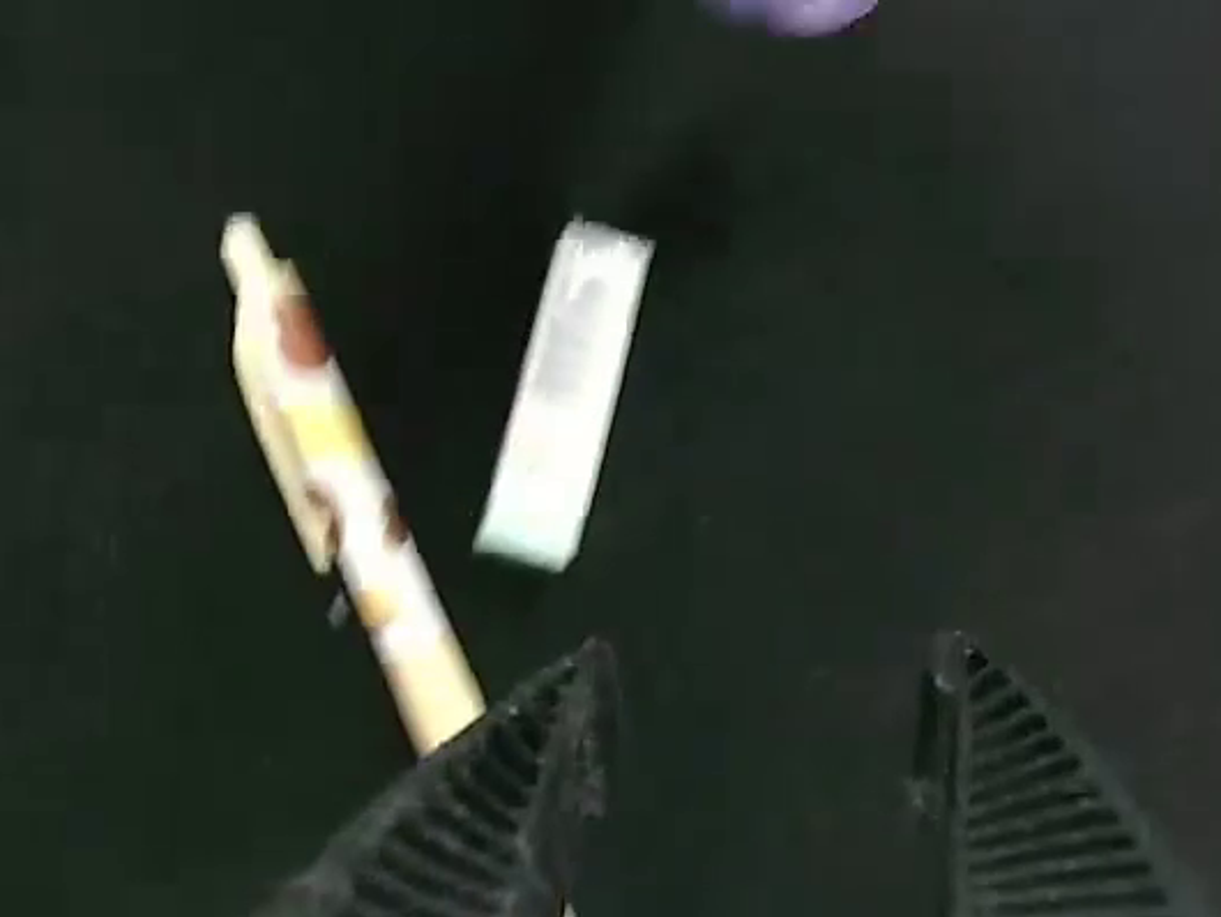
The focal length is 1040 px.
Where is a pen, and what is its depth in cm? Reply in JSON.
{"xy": [342, 489], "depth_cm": 19.0}
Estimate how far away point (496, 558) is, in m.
0.20
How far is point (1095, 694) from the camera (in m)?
0.24
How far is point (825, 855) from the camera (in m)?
0.21
